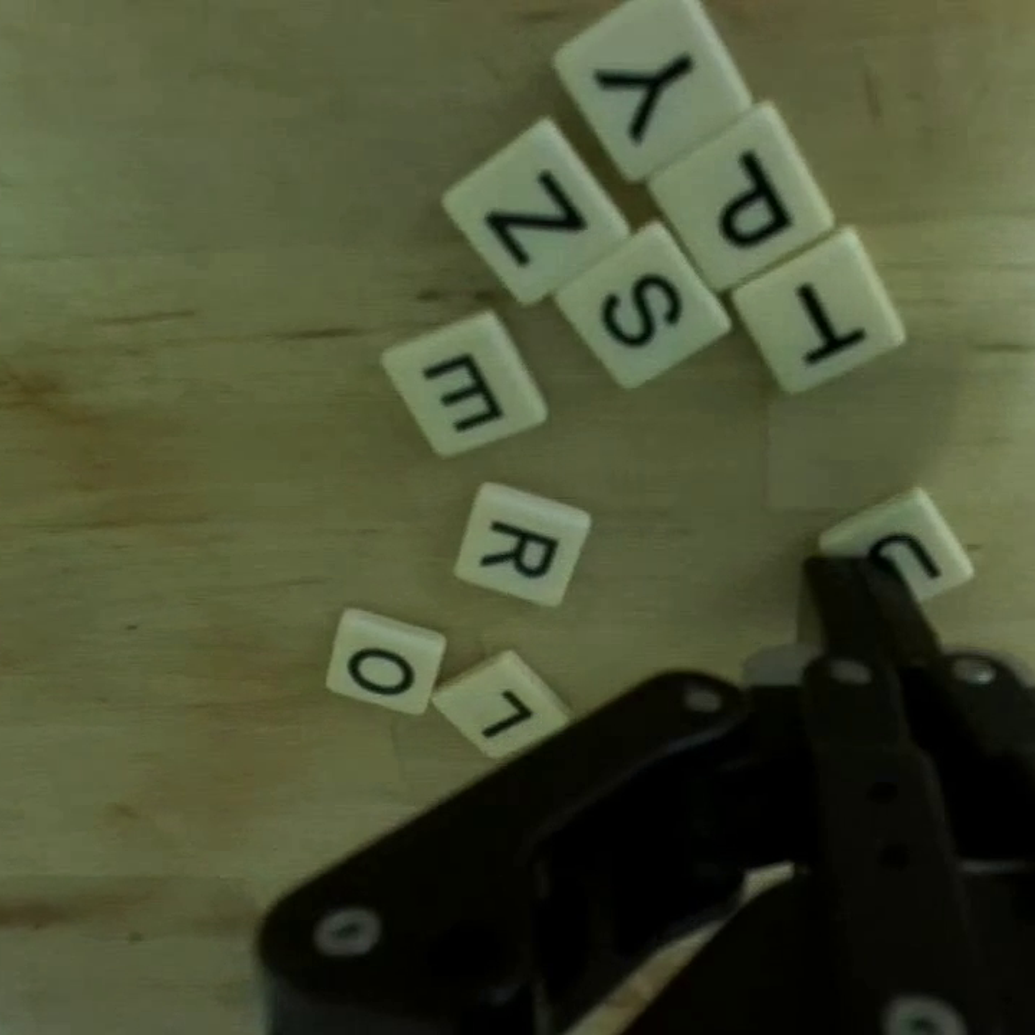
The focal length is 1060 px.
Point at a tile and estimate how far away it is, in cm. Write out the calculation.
Pixel: (539, 220)
Endpoints: (493, 157), (577, 272)
Span in the image = √((577 − 493)² + (272 − 157)²) = 142 px
Actual span ≈ 1.8 cm
Depth = focal length × actual span ÷ span in the image = 1060 × 1.8 ÷ 142 = 13.4 cm
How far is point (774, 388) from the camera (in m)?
0.16
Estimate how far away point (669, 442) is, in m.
0.16
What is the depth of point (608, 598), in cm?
18.2
